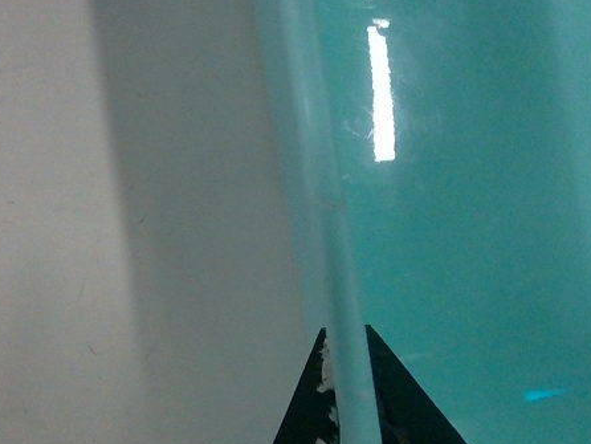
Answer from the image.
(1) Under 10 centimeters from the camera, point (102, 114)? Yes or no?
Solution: No.
